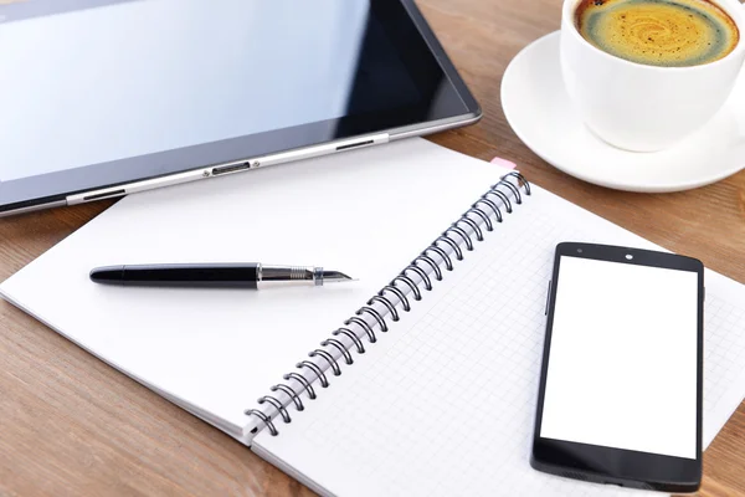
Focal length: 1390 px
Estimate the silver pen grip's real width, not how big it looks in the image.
0.009 meters
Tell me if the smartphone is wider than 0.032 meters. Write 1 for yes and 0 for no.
1
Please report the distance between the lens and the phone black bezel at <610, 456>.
0.599 meters
